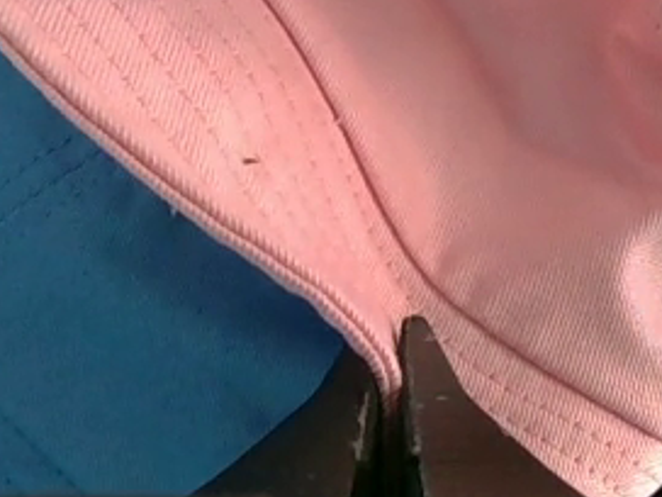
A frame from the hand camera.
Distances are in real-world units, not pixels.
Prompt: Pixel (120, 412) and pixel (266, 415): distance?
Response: 2.4 cm

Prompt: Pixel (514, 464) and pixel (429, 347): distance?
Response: 4.1 cm

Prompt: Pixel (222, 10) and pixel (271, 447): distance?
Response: 8.2 cm

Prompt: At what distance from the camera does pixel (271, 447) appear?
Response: 9.5 cm

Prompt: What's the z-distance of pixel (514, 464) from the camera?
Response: 8.9 cm

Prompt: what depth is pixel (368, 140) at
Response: 15.9 cm

